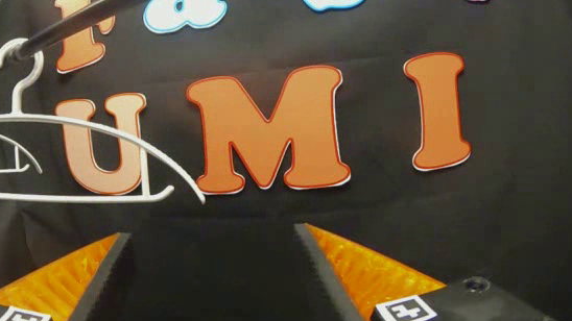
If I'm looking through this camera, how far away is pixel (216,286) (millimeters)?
I'd say 861 millimeters.
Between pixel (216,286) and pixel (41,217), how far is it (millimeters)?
Just about 589 millimeters.
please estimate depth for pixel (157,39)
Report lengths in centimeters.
Pixel (157,39) sits about 73.1 centimeters away.
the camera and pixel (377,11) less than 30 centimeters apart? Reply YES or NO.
NO
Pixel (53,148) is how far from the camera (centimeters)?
About 78.6 centimeters.
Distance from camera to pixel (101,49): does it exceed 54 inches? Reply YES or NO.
NO
